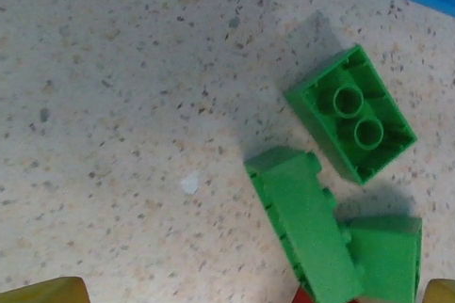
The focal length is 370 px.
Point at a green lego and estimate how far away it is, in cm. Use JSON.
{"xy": [346, 107], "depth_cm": 15.4}
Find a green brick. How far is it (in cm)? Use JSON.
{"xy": [385, 242], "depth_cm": 15.3}
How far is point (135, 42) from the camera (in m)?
0.147
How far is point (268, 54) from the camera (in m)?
0.159
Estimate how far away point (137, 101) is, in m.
0.150
